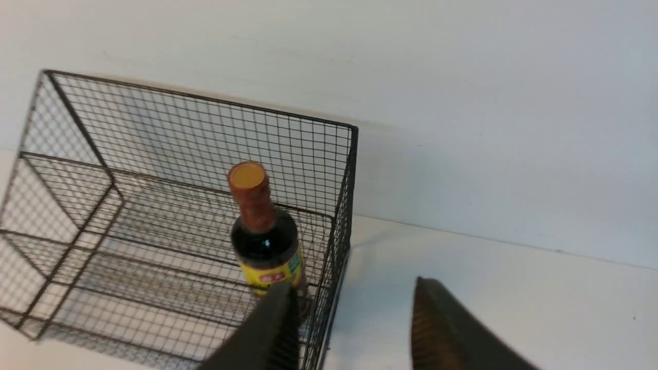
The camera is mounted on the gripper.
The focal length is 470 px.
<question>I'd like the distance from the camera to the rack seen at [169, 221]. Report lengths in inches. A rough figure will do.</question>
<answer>28 inches</answer>
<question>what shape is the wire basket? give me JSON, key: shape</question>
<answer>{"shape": "rectangular, open box"}</answer>
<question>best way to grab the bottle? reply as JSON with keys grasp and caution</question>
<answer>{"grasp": "close the fingers around the neck or body and lift straight up", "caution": "keep clear of the wire mesh sides and move slowly in case it's glass"}</answer>
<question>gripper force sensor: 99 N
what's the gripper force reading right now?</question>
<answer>The gripper force sensor reads 99 N.</answer>
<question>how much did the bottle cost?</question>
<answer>Can't tell the bottle's price from a photo.</answer>
